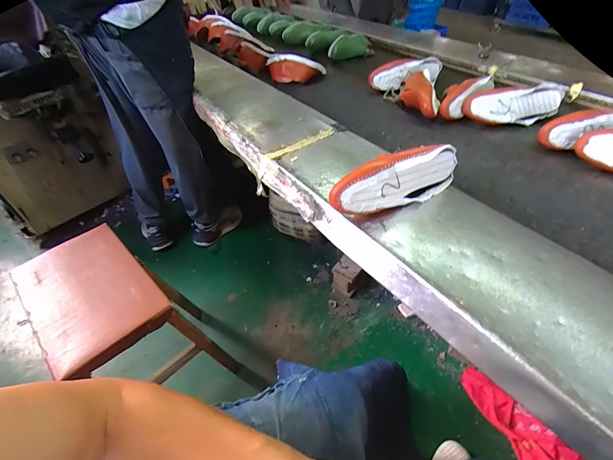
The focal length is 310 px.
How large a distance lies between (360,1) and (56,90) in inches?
70.30

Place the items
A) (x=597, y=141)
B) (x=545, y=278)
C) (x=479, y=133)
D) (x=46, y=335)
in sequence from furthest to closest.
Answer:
(x=479, y=133)
(x=597, y=141)
(x=46, y=335)
(x=545, y=278)

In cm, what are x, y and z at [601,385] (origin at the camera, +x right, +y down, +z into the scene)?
(32.5, 17.1, 34.3)

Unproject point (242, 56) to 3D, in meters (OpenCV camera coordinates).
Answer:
(-0.272, -0.736, 1.326)

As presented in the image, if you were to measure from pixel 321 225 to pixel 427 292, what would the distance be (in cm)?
22.4

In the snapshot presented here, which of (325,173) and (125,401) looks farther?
(325,173)

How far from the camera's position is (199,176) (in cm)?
148.4

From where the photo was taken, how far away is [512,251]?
0.481m

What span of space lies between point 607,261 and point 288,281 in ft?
3.294

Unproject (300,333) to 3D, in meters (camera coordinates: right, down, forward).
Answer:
(-0.021, 0.384, 1.153)

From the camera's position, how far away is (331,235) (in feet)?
1.840

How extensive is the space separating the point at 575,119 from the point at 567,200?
24.1 cm

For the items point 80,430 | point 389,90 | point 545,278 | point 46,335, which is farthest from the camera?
point 389,90

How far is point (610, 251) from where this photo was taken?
527 mm

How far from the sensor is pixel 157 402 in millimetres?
327

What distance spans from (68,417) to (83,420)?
1.3cm

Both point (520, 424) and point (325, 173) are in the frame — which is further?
point (520, 424)

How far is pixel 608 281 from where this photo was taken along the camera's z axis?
43.6 centimetres

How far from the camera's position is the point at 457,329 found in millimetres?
410

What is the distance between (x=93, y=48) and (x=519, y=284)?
3.747ft

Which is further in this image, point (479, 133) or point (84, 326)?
point (479, 133)

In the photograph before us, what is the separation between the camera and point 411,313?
118.5cm

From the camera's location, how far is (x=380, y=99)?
105.2 centimetres
